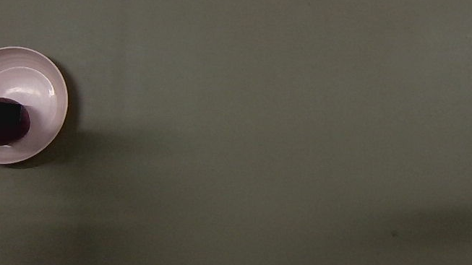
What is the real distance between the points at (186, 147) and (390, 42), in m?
0.408
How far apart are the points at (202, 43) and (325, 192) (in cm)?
34.3
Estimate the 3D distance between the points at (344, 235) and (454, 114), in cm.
28.8
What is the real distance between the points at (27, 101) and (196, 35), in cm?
30.9
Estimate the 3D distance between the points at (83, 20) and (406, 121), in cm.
60.7
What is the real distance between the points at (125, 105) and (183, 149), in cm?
13.2
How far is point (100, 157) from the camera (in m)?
0.855
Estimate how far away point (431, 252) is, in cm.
84.8
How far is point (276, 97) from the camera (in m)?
0.884
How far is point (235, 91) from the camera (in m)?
0.884
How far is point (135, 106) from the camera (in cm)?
87.6
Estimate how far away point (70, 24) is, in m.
0.891
